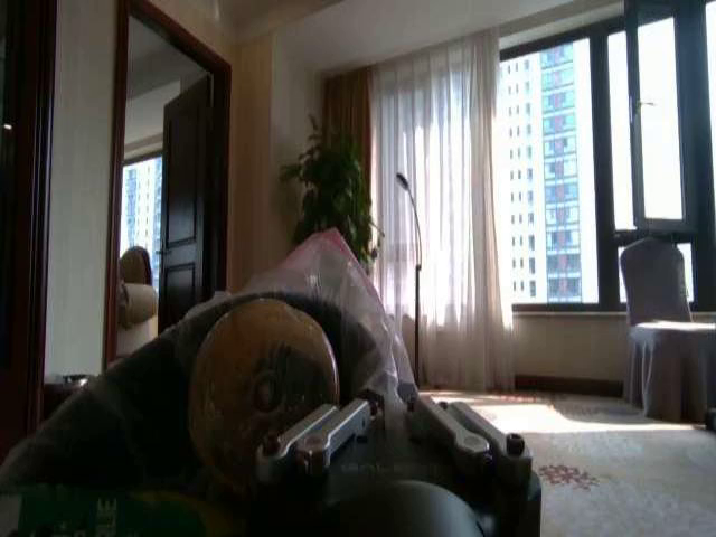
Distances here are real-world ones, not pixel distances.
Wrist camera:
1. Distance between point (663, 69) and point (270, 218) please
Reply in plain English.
distance from point (663, 69) to point (270, 218) is roughly 10.5 ft
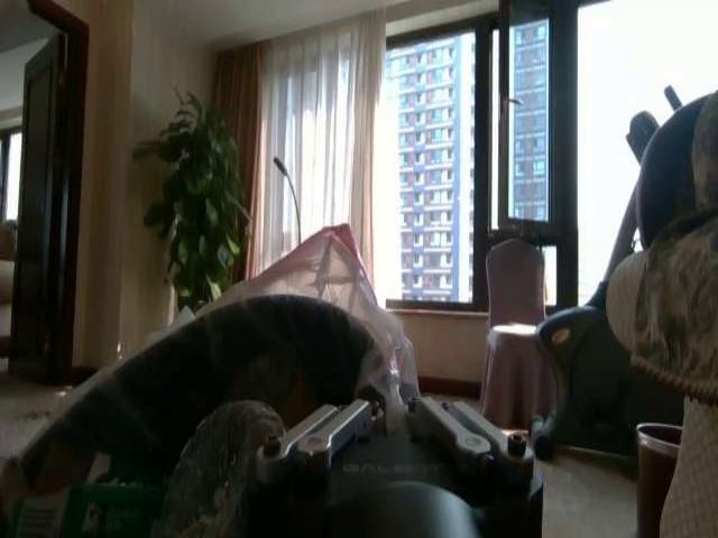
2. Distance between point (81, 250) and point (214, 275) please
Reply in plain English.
distance from point (81, 250) to point (214, 275) is roughly 3.5 ft
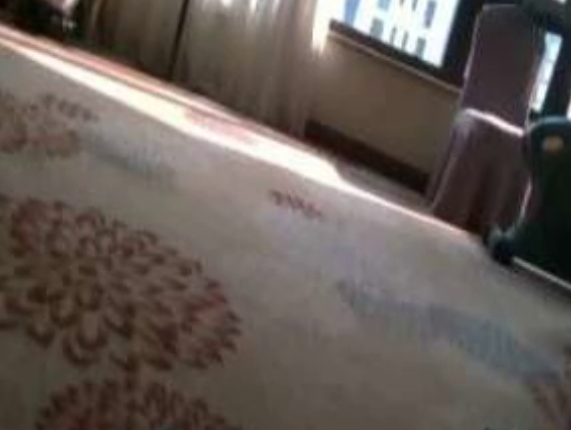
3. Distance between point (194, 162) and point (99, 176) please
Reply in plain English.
distance from point (194, 162) to point (99, 176) is roughly 1.8 ft
